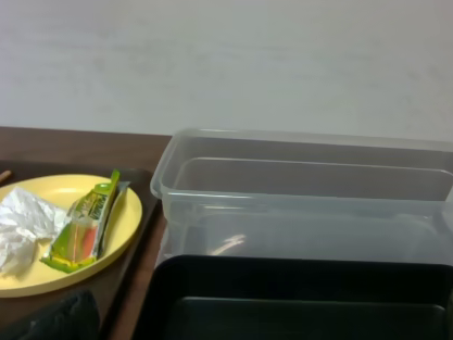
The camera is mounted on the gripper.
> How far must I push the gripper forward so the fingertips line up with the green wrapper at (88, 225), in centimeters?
Approx. 22.8 centimeters.
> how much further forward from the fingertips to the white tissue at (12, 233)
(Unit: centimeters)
Approx. 20.3 centimeters.
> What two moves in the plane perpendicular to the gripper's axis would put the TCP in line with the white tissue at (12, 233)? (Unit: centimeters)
Left: 23.4 centimeters / down: 10.0 centimeters.
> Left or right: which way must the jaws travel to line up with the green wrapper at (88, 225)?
Left.
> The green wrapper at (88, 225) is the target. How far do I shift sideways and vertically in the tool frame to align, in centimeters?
Left: 17.5 centimeters / down: 10.6 centimeters.
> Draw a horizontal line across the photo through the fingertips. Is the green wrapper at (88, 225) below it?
No.
